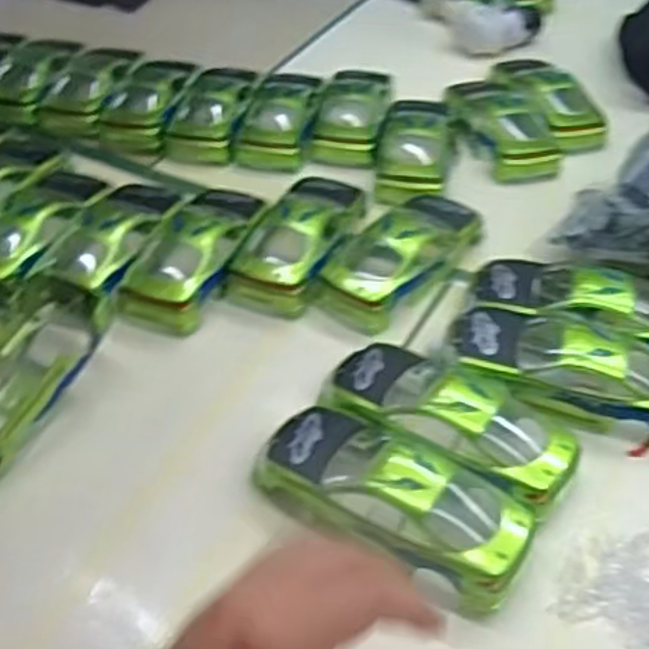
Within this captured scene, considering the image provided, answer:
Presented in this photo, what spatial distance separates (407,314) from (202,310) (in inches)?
4.81

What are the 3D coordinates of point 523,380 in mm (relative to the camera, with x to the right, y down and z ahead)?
(102, 29, 430)

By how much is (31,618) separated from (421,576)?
0.572 feet

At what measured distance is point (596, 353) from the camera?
1.409 feet

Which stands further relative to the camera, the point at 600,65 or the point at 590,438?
the point at 600,65

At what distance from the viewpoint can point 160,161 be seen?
608mm

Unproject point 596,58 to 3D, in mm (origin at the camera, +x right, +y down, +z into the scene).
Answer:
(237, -232, 725)

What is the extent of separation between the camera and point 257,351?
473 mm

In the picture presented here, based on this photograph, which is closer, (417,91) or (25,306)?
(25,306)

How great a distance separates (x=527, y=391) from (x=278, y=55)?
0.431 metres

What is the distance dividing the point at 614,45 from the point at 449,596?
55.2 cm

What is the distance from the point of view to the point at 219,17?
784 mm

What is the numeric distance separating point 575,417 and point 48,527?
0.872 feet

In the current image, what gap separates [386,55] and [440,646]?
0.542 m

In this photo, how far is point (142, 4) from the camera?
800 mm

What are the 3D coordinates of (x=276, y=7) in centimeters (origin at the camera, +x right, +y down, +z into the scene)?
(-4.6, -30.8, 80.6)

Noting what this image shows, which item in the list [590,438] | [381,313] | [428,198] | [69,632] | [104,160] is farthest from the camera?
[104,160]

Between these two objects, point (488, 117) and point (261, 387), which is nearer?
point (261, 387)

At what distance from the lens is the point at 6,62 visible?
0.670 metres

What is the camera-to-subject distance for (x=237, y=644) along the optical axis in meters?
0.239

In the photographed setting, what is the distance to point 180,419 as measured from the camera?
1.427 feet

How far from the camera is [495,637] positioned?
1.160 feet

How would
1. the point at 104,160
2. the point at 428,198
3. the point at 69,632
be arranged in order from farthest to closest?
1. the point at 104,160
2. the point at 428,198
3. the point at 69,632
